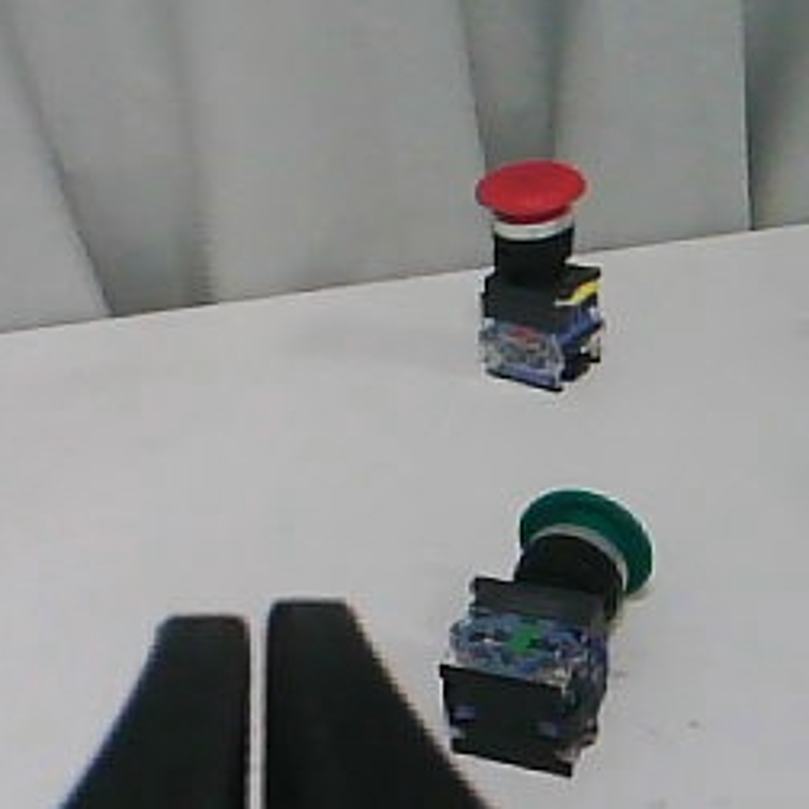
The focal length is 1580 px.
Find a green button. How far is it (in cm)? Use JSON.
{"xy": [569, 505], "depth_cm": 44.5}
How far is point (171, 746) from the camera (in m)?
0.093
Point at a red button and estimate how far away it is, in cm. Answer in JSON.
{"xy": [528, 191], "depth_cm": 55.4}
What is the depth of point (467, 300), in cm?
65.3
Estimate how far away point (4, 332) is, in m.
0.701
